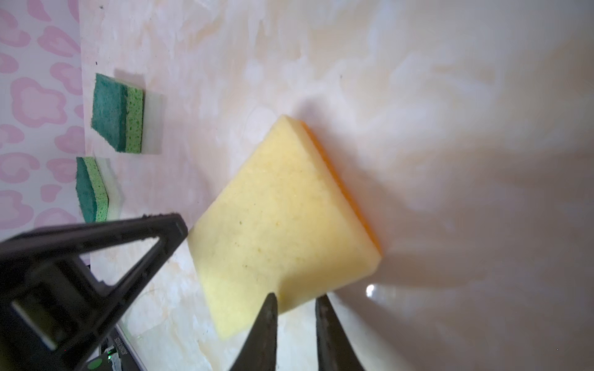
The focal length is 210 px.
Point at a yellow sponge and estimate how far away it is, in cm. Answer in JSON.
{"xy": [281, 237], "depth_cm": 9.5}
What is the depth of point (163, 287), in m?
0.23
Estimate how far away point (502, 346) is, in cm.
6.8
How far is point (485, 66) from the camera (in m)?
0.07
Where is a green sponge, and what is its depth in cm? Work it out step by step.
Position in the image: (118, 99)
Endpoints: (115, 148), (120, 81)
Apparent size = sqrt((120 - 115)**2 + (148 - 81)**2) = 67 px
Physical size ~ 7.0 cm
Distance from the camera = focal length * physical size / apparent size = 210 * 7.0 / 67 = 21.9 cm
